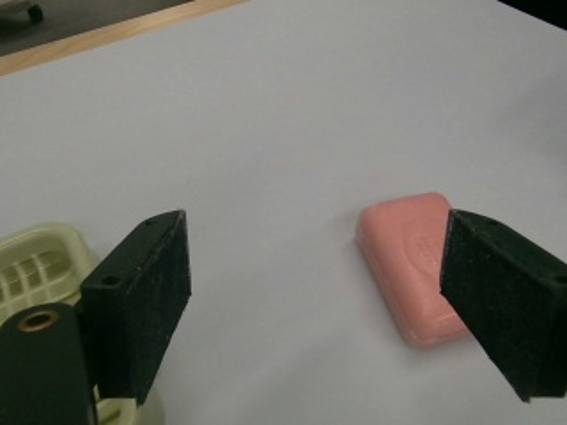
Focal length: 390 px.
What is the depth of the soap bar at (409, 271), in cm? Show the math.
Physical size ≈ 7.8 cm
Endpoints: (399, 198), (420, 346)
Apparent size = sqrt((420 - 399)^2 + (346 - 198)^2) = 149 px
Depth = focal length * physical size / apparent size = 390 * 7.8 / 149 = 20.4 cm
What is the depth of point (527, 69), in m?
0.343
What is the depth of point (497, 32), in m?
0.381
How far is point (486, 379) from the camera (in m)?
0.183
